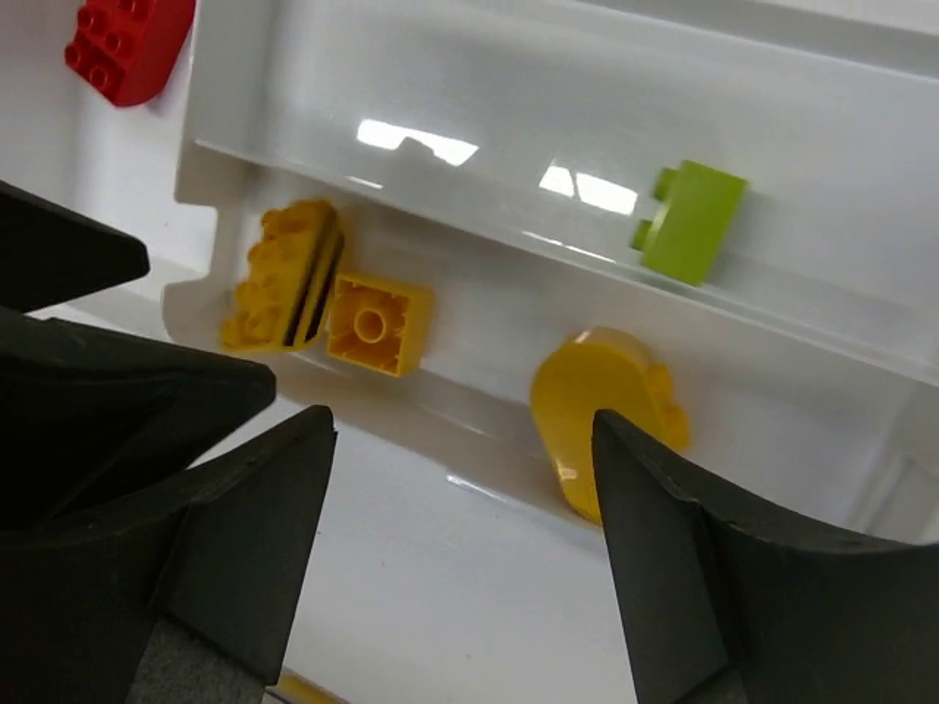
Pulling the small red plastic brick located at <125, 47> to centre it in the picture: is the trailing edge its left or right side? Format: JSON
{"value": "left"}
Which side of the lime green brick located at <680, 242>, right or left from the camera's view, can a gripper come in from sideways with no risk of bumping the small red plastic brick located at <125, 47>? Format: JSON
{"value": "right"}
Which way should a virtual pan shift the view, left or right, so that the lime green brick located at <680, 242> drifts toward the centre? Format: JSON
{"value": "right"}
